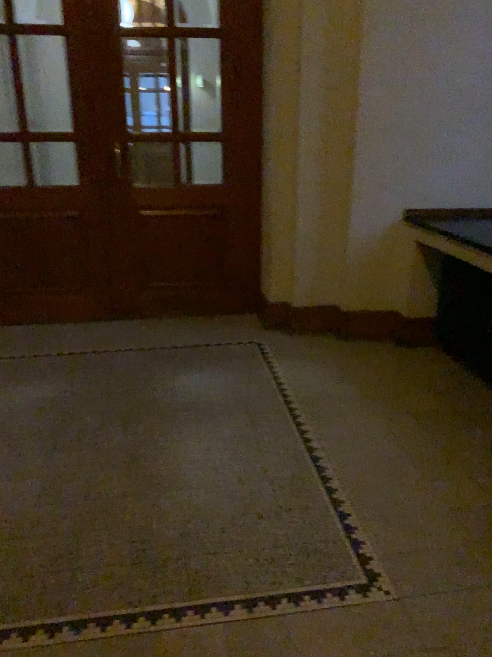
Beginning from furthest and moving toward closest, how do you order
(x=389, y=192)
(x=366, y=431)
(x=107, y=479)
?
(x=389, y=192)
(x=366, y=431)
(x=107, y=479)

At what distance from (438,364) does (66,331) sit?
2771 mm

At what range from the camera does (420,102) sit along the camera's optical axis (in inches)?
141

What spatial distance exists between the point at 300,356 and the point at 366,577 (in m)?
1.97

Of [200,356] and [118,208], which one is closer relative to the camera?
[200,356]

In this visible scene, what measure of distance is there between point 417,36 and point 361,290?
5.52 feet

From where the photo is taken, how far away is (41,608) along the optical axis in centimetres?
182

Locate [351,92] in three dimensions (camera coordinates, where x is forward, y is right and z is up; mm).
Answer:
(3586, 694, 1496)

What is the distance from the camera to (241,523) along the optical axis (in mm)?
2203

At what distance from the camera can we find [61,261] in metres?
4.31

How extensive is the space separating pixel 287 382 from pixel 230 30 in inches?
100

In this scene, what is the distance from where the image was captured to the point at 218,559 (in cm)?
202

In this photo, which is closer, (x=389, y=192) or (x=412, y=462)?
(x=412, y=462)

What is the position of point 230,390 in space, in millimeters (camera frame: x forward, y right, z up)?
(3305, -86, -414)

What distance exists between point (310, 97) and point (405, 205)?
38.4 inches

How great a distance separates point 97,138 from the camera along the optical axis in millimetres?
4035

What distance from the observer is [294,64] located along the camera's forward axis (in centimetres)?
365

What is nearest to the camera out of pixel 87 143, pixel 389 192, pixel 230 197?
pixel 389 192

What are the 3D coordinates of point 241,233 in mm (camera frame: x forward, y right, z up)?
(4461, -33, 713)

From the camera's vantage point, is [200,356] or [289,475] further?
[200,356]

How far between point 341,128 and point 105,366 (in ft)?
7.38

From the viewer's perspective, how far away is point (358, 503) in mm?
2322

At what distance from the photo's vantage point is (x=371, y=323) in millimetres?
4062
